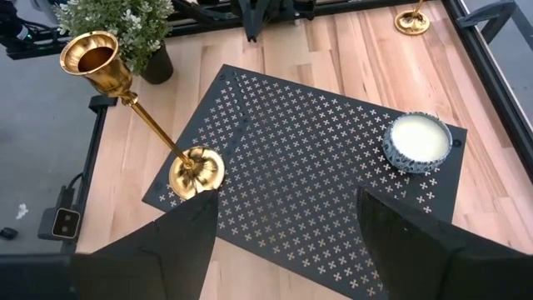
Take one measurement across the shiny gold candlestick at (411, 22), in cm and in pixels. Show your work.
True size ≈ 6.1 cm
Edge pixels: (399, 31), (424, 14)
Size in pixels = sqrt((424 - 399)^2 + (31 - 14)^2) = 30 px
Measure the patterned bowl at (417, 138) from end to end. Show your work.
True size ≈ 6.6 cm
Edge pixels: (397, 167), (436, 117)
Size in pixels = sqrt((436 - 397)^2 + (167 - 117)^2) = 63 px
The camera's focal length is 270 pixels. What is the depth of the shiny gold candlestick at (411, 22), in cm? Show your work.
Depth = focal length * true size / size in pixels = 270 * 6.1 / 30 = 54.9 cm
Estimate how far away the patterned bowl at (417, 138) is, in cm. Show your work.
Depth = focal length * true size / size in pixels = 270 * 6.6 / 63 = 28.3 cm
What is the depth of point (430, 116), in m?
0.278
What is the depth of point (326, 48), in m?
0.555
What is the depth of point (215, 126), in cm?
34.8
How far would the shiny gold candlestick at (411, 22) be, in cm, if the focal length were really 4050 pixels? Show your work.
Depth = focal length * true size / size in pixels = 4050 * 6.1 / 30 = 823.5 cm
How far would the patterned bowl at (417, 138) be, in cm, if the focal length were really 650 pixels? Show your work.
Depth = focal length * true size / size in pixels = 650 * 6.6 / 63 = 68.1 cm
